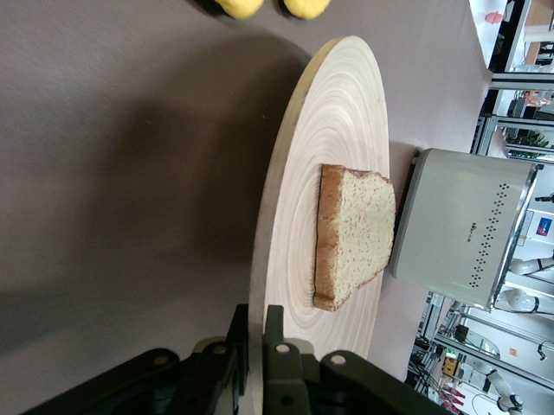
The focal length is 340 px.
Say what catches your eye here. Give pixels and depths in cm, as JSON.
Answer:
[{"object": "plate", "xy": [338, 113], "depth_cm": 23.3}, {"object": "bread", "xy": [359, 233], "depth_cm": 26.5}]

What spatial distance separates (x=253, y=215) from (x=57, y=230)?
134 mm

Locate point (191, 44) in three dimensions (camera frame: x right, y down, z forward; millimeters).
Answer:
(-46, -88, 176)

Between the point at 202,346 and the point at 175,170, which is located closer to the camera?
the point at 202,346

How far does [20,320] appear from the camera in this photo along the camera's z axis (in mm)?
142

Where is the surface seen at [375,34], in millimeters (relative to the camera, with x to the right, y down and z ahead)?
(99, -185, 347)

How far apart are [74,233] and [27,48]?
7.5 cm

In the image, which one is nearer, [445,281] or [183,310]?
[183,310]

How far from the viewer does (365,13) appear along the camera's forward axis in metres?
0.321

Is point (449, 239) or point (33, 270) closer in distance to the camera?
point (33, 270)

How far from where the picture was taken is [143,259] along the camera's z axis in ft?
0.604

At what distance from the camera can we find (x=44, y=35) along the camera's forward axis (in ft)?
0.409

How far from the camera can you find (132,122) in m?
0.160

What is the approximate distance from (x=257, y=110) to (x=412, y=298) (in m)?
0.864

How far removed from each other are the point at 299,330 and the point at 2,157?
186 millimetres

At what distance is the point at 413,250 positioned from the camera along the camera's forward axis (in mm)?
568

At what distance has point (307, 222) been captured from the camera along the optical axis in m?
0.222

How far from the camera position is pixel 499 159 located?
52.4 centimetres
